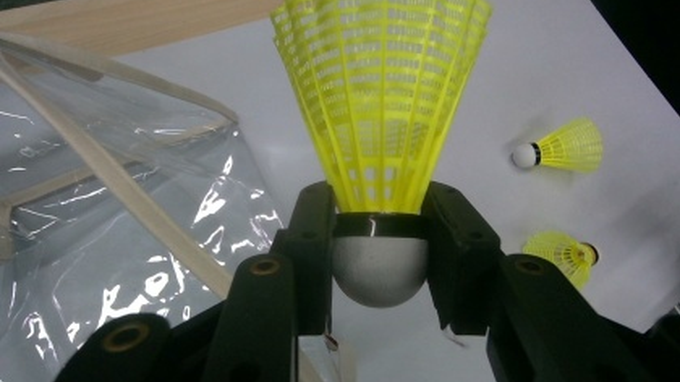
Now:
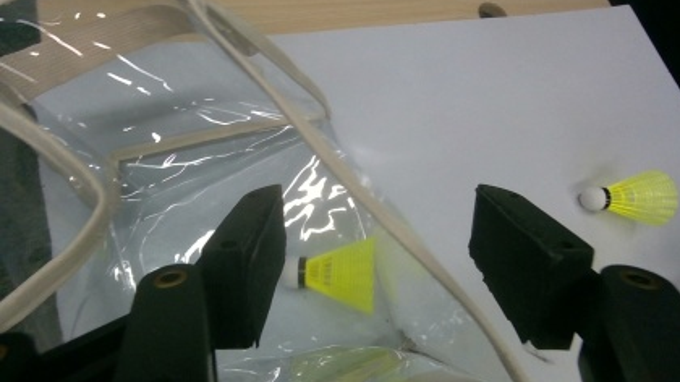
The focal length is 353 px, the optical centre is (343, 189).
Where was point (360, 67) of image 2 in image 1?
[263, 61]
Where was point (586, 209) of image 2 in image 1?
[520, 167]
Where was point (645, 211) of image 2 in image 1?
[575, 160]
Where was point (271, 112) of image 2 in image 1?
[168, 128]
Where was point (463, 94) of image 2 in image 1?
hidden
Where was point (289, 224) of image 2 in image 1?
[207, 239]
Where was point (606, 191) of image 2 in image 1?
[535, 147]
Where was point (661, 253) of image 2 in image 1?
[600, 197]
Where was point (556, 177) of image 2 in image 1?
[486, 139]
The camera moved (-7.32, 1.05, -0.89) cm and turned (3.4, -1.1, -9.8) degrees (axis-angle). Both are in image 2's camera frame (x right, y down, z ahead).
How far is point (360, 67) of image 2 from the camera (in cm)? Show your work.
Match in image 1: (263, 61)
Lens distortion: small
Without the rotation = (263, 61) rotated by (-3.4, 1.1, 9.8) degrees = (292, 74)
Parallax in x = 292 − 360 = -68 px
Pixels from centre = 292 − 343 = -51 px
Depth = (focal length × move right − pixels from centre × move ahead) / parallax = (353 × (-7.32) − (-51) × (-0.89)) / (-68) = (-2583.96 − 45.39) / (-68) = -2629.35 / (-68) = 38.7 cm
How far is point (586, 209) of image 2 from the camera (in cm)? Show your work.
Match in image 1: (520, 167)
Lens distortion: small
Without the rotation = (520, 167) rotated by (-3.4, 1.1, 9.8) degrees = (528, 219)
Parallax in x = 528 − 586 = -58 px
Pixels from centre = 528 − 343 = 185 px
Depth = (focal length × move right − pixels from centre × move ahead) / parallax = (353 × (-7.32) − 185 × (-0.89)) / (-58) = (-2583.96 − (-164.65)) / (-58) = -2419.31 / (-58) = 41.7 cm
